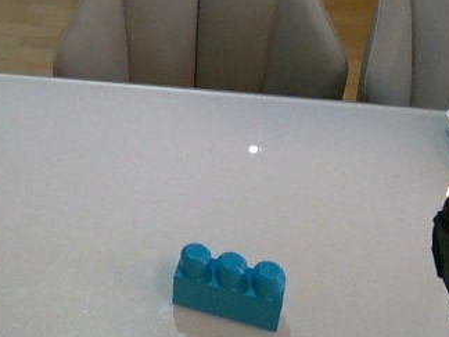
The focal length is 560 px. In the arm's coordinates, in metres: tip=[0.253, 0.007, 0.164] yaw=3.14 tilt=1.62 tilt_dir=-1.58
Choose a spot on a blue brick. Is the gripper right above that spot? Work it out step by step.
Blue brick: pixel (230, 286)
Going straight down, the gripper lands: below the picture
Offset right in the picture ≈ 0.063 m
Offset up in the picture ≈ 0.255 m
Picture right, in the arm's axes = (cos(yaw), sin(yaw)) = (cos(3.14), sin(3.14)) = (-1.000, 0.002)
Picture up, in the arm's axes = (-sin(yaw), cos(yaw)) = (-0.002, -1.000)
Move = offset right · picture right + offset up · picture up = 0.063 · (-1.000, 0.002) + 0.255 · (-0.002, -1.000) = (-0.064, -0.255) m
Target = tip + move = (0.253, 0.007) + (-0.064, -0.255) = (0.189, -0.248) m
Length of the move = √((-0.064)² + (-0.255)²) = 0.263 m
Lined up (within 0.02 m)? 0.263 ≥ 0.02, so no
